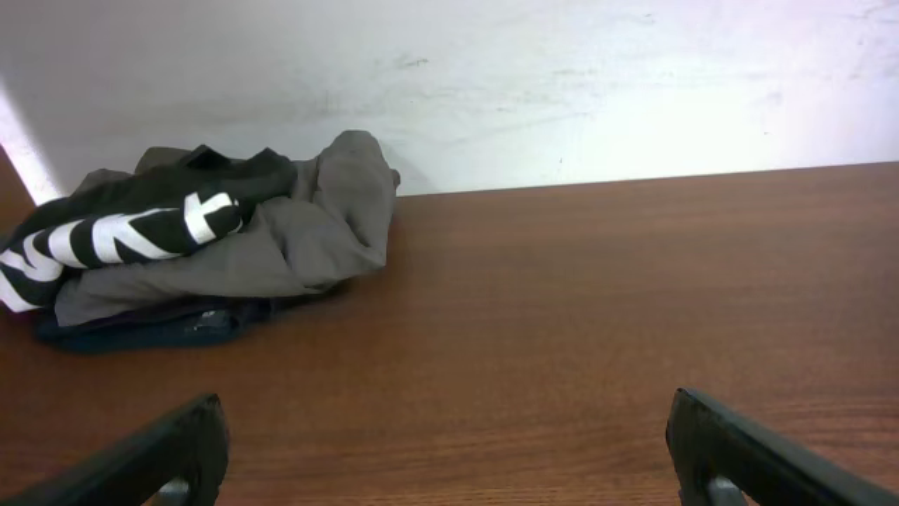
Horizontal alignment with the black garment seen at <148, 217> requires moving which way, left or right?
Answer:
left
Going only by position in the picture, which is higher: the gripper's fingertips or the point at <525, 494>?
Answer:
the gripper's fingertips
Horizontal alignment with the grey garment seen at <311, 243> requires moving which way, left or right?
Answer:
left
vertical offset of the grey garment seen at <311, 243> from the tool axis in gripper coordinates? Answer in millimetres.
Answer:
down by 89
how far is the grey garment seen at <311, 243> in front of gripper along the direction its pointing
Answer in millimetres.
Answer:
278
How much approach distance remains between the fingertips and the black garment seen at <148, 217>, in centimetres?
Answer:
26.7
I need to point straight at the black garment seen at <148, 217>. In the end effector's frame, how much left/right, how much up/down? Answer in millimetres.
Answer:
left by 242, then down by 61
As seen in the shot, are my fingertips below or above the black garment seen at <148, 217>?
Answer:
below
